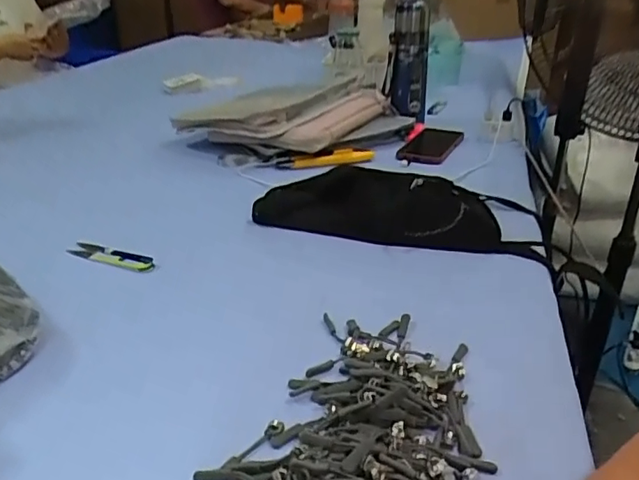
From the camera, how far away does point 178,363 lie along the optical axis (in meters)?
0.676

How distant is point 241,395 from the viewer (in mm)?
679

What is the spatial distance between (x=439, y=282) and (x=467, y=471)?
26.1 centimetres

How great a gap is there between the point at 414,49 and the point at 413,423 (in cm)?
72.2

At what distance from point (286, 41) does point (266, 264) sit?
3.816 feet

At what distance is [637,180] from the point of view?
3.311ft

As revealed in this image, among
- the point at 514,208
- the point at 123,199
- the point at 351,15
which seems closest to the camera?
the point at 514,208

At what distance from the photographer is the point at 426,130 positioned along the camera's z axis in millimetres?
990

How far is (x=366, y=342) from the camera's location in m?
0.469

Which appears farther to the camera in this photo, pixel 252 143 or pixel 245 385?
pixel 252 143

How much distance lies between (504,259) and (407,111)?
1.579 feet

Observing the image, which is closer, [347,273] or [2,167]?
[347,273]

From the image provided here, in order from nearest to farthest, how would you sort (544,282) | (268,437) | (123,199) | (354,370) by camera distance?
(268,437), (354,370), (544,282), (123,199)

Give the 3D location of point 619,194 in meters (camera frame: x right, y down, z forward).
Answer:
(0.875, -0.133, 1.592)

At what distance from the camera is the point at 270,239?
0.645 m

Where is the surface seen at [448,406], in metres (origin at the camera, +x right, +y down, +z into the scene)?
(0.096, 0.123, 0.405)

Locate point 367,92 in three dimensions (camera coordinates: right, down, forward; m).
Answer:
(0.087, -0.264, 0.977)

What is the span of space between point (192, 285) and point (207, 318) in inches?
1.77

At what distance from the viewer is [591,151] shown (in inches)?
57.88

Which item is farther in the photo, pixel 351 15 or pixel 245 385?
pixel 351 15

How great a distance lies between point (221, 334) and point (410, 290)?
23.9 centimetres

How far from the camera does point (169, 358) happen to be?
0.671 m

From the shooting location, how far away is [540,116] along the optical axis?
172.1cm
